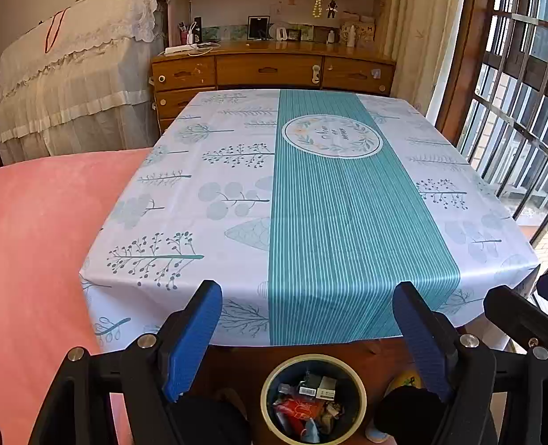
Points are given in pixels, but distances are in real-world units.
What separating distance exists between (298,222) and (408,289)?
24.7 cm

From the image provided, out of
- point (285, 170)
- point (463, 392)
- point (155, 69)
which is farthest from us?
point (155, 69)

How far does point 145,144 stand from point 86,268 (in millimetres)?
1369

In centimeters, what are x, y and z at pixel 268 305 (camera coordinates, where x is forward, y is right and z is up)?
(29.0, -0.7, -9.1)

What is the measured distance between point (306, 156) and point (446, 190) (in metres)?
0.257

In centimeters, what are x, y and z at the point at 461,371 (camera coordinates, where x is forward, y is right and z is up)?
(6.1, 5.7, -4.8)

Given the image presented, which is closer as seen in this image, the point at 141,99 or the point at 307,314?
the point at 307,314

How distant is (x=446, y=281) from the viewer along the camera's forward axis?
276 mm

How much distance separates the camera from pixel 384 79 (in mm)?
1115

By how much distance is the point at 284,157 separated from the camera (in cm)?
46.5

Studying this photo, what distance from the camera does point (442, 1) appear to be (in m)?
0.583

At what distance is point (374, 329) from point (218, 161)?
0.365m

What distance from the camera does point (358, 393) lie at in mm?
520

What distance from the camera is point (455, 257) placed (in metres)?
0.296

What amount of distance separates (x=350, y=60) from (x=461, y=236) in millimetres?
1081

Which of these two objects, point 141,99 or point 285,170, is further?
point 141,99

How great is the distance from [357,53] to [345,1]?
474mm

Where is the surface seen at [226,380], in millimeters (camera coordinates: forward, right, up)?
(757, -164, -503)

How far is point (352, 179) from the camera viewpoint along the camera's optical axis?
417 millimetres

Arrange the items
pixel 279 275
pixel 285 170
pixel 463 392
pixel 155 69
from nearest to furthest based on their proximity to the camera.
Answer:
pixel 463 392 → pixel 279 275 → pixel 285 170 → pixel 155 69

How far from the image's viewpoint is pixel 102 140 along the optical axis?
1.296 m

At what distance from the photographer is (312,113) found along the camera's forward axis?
622mm
